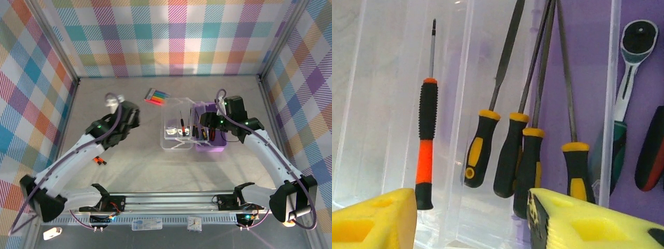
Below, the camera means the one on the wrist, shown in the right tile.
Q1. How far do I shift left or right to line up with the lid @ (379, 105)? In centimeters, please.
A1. 13.4 centimeters left.

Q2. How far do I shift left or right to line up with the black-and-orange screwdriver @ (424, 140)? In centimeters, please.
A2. 3.3 centimeters left.

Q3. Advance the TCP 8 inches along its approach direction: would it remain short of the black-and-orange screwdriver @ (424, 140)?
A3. No.

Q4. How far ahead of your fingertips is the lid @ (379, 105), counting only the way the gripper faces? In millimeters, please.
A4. Something like 298 millimeters.

